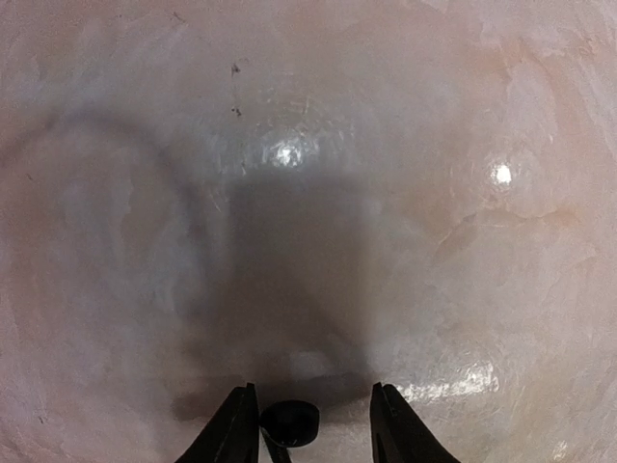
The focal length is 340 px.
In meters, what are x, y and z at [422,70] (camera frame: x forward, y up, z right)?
(0.091, 0.048, 0.034)

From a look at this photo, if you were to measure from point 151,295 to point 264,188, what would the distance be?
4.7 centimetres

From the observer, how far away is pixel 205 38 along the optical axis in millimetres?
87

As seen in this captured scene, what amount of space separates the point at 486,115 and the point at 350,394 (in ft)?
0.32

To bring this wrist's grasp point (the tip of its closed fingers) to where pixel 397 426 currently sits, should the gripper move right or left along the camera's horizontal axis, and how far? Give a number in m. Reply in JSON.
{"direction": "right", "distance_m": 0.019}

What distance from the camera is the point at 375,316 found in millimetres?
98

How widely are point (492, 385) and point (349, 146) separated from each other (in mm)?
97

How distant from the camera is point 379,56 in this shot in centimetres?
9.0

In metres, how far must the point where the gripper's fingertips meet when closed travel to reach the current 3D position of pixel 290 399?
0.009

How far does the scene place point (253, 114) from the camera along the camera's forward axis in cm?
9.0

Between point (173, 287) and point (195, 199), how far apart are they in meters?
0.03

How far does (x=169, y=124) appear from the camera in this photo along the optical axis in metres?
0.09

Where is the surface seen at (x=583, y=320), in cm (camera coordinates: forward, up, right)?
(10.4, -3.6, 11.1)

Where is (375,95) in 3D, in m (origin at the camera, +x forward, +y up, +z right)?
(0.091, 0.039, 0.019)

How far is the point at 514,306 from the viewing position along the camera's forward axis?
0.10 metres

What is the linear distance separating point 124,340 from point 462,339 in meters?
0.11

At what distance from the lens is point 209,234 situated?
9.3 cm

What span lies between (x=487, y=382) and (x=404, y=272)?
0.06 meters

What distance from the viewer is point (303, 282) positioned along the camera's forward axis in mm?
95

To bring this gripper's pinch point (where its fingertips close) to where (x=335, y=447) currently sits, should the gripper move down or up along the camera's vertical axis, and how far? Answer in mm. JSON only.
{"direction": "down", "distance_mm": 24}

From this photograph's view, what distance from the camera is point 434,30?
9.0cm

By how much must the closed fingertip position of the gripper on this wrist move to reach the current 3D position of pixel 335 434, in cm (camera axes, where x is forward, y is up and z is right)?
(0.7, -1.8, 0.8)
